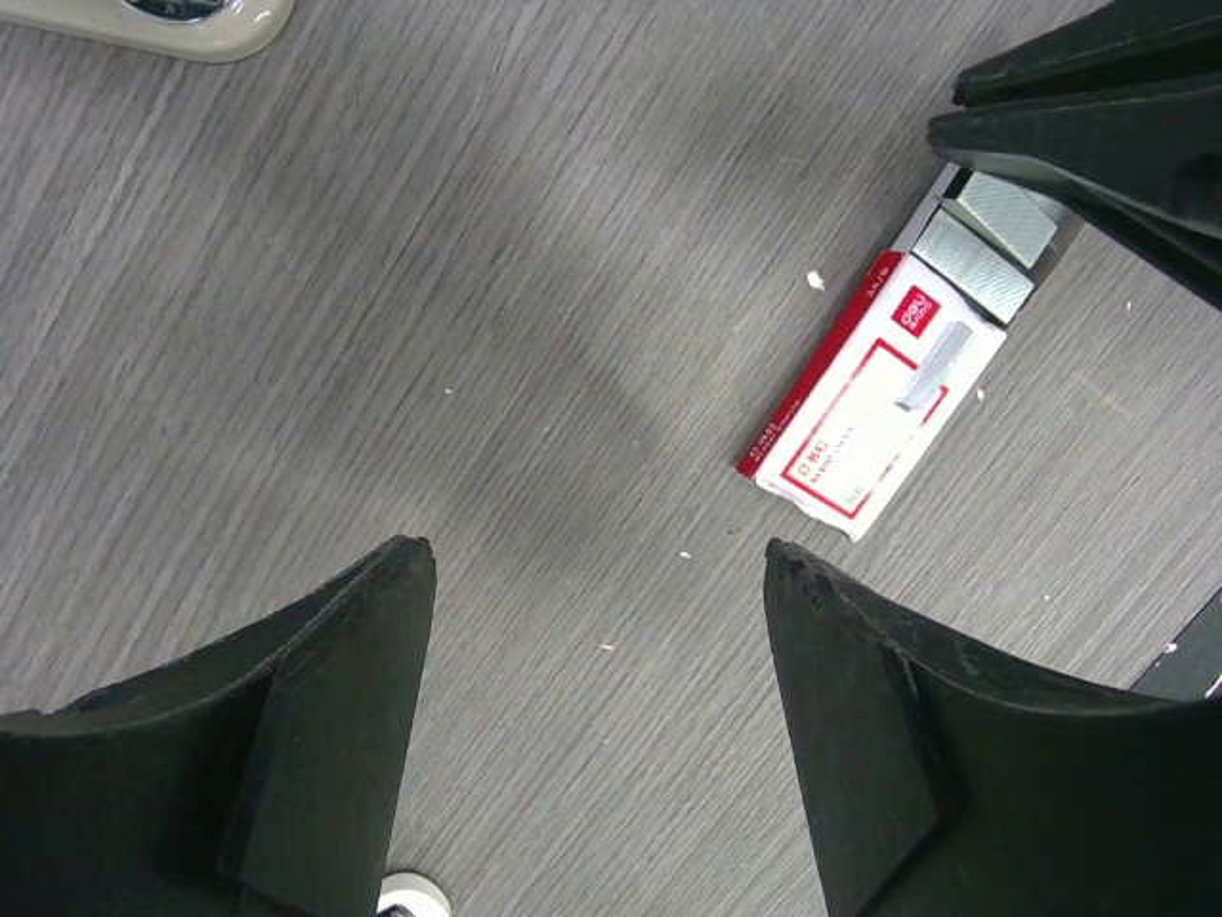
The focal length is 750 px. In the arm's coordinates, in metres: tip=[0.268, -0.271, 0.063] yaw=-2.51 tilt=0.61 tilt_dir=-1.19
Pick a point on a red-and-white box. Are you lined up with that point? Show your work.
Red-and-white box: pixel (909, 348)
Where the gripper would land if lowered vertically: (565, 481)
Error right in the picture ≈ 0.086 m
Error up in the picture ≈ 0.033 m
Picture right, in the arm's axes = (cos(yaw), sin(yaw)) = (cos(-2.51), sin(-2.51)) = (-0.807, -0.590)
Picture up, in the arm's axes = (-sin(yaw), cos(yaw)) = (0.590, -0.807)
Move = error right * picture right + error up * picture up = 0.086 * (-0.807, -0.590) + 0.033 * (0.590, -0.807) = (-0.050, -0.077) m
New position = tip + move = (0.268, -0.271) + (-0.050, -0.077) = (0.218, -0.348) m
Length of the move = sqrt((-0.050)^2 + (-0.077)^2) = 0.092 m
Lined up (within 0.02 m)? 0.092 >= 0.02, so no
